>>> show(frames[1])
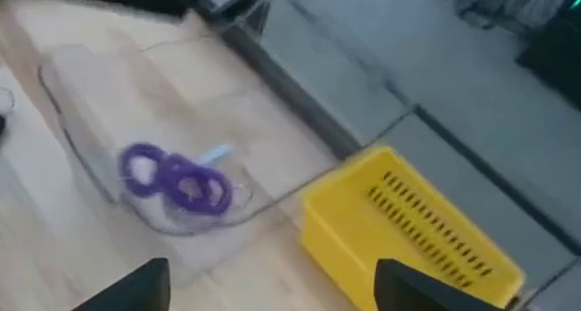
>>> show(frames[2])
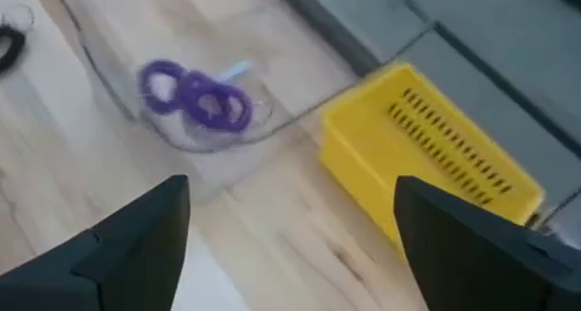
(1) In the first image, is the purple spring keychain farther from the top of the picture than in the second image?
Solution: yes
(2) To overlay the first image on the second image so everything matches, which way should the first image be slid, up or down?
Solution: up
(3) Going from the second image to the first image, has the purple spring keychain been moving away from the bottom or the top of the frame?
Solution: the top
